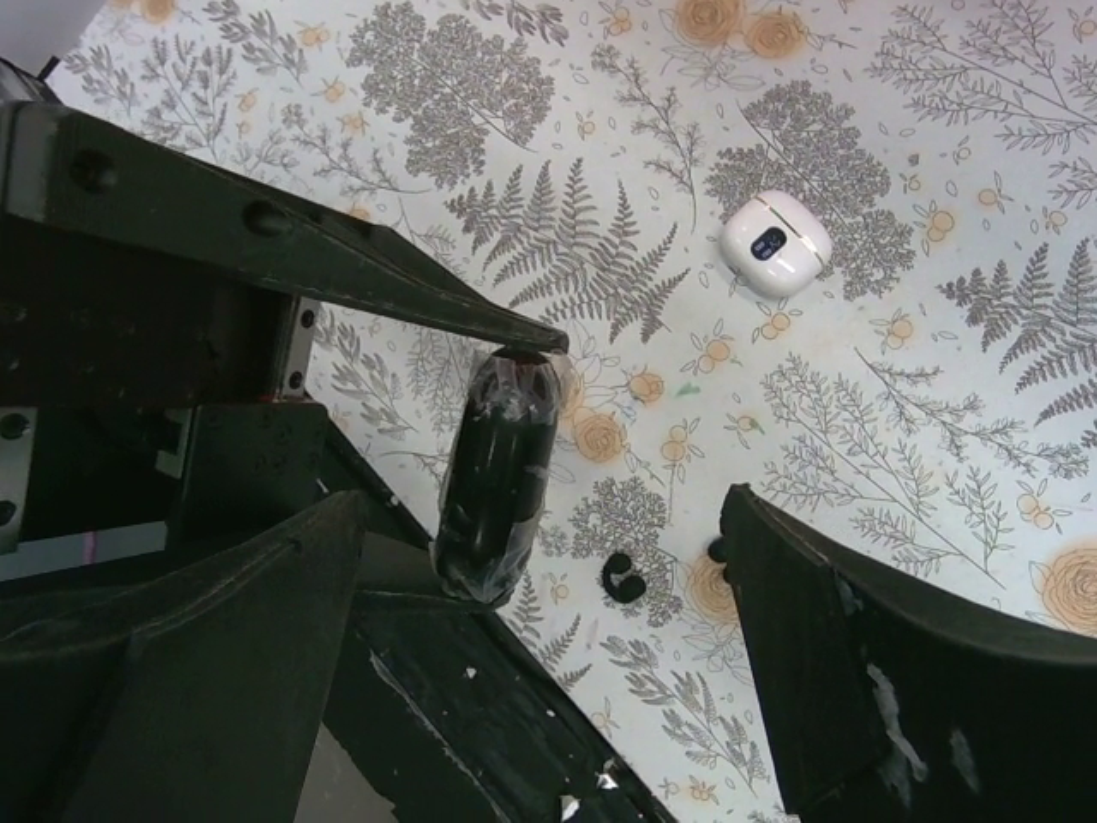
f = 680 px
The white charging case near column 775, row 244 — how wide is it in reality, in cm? 5.3
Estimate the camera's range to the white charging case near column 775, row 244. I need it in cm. 34.7
